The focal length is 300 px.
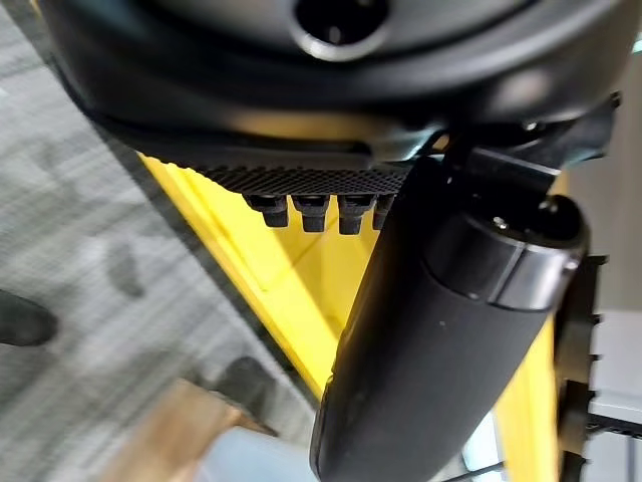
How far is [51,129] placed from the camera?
0.477m

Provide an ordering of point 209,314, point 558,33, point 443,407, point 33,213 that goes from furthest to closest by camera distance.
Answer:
point 209,314, point 33,213, point 443,407, point 558,33

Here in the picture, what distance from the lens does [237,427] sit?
17.67 inches

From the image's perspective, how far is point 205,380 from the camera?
64.7 cm

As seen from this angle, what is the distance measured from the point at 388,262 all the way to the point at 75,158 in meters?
0.639

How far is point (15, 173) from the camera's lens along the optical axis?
0.446 metres

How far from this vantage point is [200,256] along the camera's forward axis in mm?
641

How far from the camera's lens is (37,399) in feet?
1.514

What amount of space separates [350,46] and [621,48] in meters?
0.040

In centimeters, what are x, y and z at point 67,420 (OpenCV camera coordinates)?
(-43.4, 27.0, 48.7)

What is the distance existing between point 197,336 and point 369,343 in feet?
2.177

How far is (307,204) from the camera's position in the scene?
0.467ft

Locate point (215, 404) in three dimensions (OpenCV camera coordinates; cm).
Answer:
(-19.4, 24.2, 49.0)

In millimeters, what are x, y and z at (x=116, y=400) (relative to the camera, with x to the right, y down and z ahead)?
(-386, 259, 536)

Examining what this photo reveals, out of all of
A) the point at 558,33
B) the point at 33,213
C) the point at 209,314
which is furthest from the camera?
the point at 209,314

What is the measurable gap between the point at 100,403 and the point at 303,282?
1.326 ft

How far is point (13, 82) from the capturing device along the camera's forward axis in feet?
1.447

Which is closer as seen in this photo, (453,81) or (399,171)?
(453,81)

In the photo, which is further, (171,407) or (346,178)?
(171,407)

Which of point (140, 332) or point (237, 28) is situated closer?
point (237, 28)

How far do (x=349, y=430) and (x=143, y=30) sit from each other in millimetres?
81

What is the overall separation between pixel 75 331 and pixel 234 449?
328 millimetres

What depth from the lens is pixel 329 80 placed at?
4.7cm
